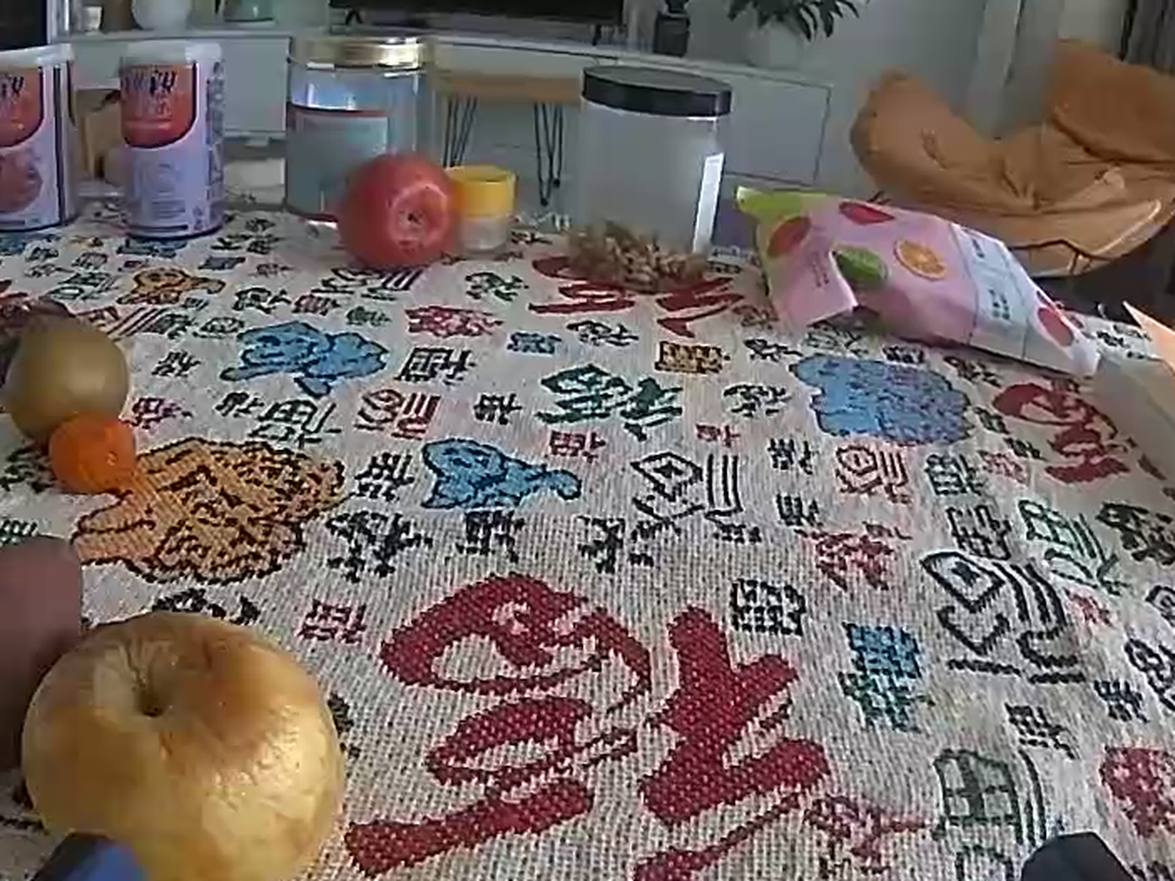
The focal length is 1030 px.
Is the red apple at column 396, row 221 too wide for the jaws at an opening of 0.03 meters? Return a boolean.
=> true
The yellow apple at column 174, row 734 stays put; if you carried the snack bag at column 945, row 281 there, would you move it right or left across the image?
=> left
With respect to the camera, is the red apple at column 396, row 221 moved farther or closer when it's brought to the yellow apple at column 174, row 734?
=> closer
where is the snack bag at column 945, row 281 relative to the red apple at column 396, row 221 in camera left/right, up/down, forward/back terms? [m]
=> 0.293 meters right, 0.029 meters down, 0.003 meters back
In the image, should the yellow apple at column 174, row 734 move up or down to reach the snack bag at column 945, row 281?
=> up
